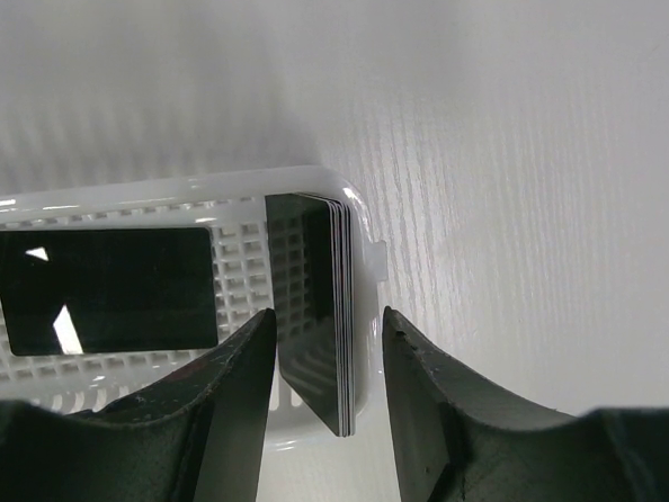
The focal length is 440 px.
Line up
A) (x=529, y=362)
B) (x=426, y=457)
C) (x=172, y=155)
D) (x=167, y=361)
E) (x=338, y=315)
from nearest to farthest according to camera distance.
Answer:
(x=426, y=457) → (x=338, y=315) → (x=172, y=155) → (x=167, y=361) → (x=529, y=362)

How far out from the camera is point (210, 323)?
7.56 inches

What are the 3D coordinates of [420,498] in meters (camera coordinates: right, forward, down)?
(0.017, 0.084, 0.048)

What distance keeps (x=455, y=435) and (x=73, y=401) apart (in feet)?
0.639

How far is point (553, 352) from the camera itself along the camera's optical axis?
21.9 cm

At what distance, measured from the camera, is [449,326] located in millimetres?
208

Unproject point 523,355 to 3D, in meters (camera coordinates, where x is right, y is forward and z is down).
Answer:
(0.094, 0.217, 0.052)

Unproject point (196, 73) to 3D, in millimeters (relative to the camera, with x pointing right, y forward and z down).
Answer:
(-52, 168, -67)

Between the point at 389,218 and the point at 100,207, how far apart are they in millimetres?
118

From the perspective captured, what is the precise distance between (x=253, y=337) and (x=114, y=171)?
4.10 inches

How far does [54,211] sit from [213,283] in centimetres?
6.8

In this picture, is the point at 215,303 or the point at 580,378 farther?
the point at 580,378

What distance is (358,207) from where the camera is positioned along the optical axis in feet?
0.616

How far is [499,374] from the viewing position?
218 millimetres

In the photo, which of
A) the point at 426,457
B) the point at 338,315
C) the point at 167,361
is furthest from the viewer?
the point at 167,361

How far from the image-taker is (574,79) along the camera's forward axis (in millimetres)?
184

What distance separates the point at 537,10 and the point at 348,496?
0.799ft

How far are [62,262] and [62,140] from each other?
49mm

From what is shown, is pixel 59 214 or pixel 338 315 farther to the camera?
pixel 59 214

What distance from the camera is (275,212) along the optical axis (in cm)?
17.9

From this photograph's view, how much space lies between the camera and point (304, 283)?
0.166 meters

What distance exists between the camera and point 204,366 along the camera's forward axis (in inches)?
3.70

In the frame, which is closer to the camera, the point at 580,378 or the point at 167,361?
the point at 167,361
